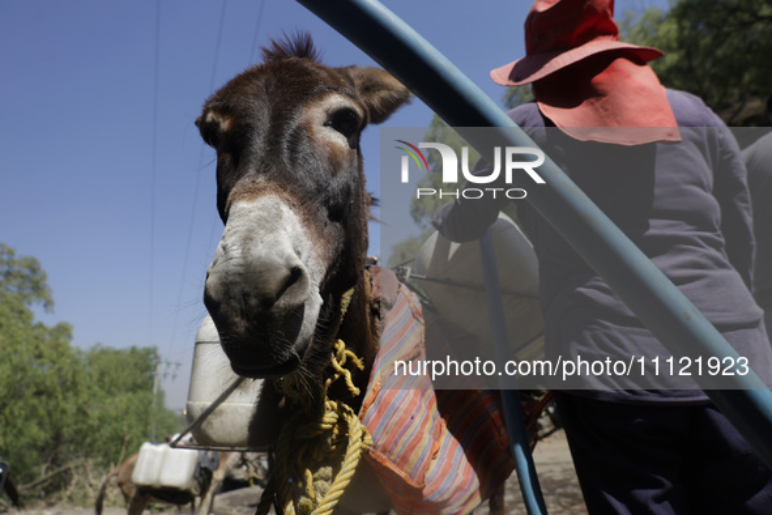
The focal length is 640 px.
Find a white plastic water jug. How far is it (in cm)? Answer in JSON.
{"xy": [468, 286], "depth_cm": 138.3}
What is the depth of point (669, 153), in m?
0.894
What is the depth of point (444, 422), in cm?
112.7
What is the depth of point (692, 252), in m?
0.865
